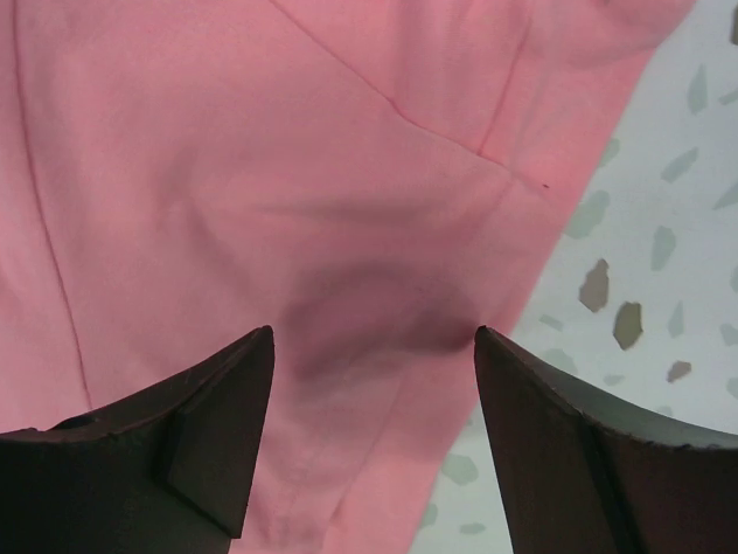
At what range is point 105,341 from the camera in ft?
0.55

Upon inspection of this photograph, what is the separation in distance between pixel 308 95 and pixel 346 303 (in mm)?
72

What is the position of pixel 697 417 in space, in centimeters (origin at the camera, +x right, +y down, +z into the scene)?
(14.5, 6.2, 19.6)

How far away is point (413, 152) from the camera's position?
0.507 feet

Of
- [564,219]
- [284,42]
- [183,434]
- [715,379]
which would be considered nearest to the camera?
[183,434]

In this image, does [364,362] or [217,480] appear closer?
[217,480]

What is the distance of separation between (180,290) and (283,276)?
3.7 cm

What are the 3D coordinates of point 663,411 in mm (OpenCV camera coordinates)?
(128, 58, 194)

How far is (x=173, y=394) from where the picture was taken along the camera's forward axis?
9.1 centimetres

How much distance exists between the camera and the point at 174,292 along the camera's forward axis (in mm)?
163

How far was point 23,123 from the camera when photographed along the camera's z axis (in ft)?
0.47

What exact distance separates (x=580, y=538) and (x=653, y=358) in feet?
0.45

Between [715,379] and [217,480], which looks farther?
[715,379]

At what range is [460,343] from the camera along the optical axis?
0.580 ft

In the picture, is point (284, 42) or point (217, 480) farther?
point (284, 42)

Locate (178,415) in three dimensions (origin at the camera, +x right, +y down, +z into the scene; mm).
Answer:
(-34, 25, 82)

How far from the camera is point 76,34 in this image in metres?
0.14

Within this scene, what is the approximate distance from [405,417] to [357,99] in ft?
0.40

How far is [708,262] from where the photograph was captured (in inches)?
6.86

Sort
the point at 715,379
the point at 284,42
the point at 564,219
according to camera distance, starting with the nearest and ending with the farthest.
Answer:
the point at 284,42 < the point at 564,219 < the point at 715,379

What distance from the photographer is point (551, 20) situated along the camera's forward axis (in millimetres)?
145

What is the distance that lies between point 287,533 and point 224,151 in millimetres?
160

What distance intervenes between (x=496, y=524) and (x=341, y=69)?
20.0 centimetres
